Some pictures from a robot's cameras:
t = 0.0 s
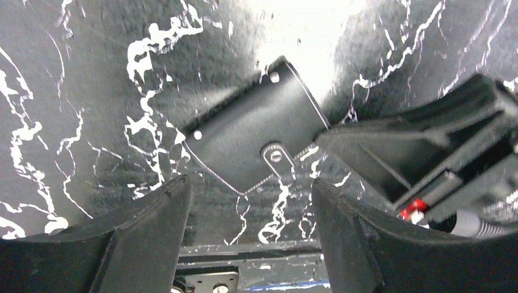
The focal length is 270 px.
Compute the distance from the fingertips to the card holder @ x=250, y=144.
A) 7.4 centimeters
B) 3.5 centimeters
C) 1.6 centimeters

A

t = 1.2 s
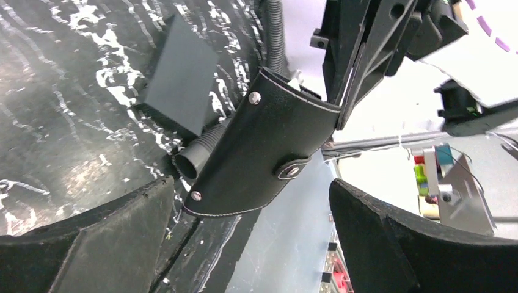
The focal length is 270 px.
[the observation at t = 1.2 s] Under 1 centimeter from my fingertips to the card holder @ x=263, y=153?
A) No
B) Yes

A

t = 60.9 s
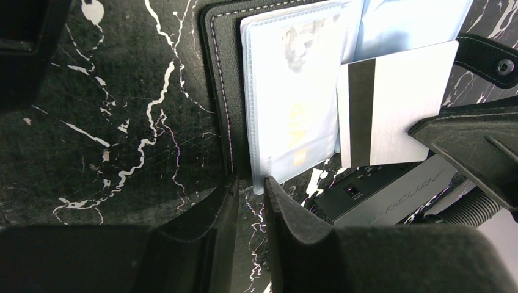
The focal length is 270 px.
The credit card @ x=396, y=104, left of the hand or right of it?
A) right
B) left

A

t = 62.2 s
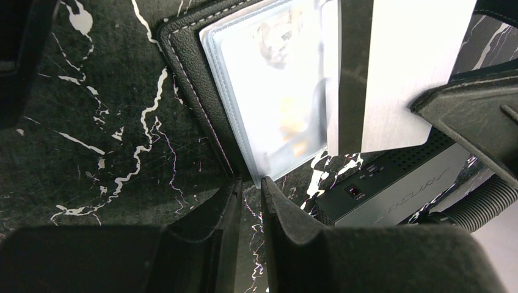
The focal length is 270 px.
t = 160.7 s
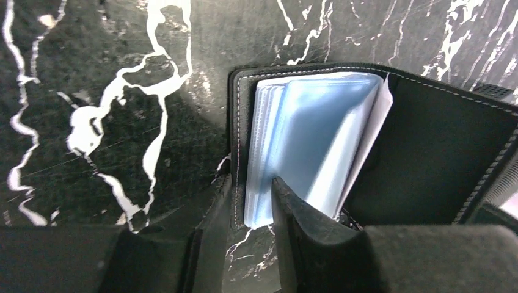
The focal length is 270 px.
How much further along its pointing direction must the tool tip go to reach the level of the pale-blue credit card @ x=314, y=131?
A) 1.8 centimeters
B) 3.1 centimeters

A

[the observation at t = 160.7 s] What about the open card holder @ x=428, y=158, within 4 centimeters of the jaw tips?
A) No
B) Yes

A

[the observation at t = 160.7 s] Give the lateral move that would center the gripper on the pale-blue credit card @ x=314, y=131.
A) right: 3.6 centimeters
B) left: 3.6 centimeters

A

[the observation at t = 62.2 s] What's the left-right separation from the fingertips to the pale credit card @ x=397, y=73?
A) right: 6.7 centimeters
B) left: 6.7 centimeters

A

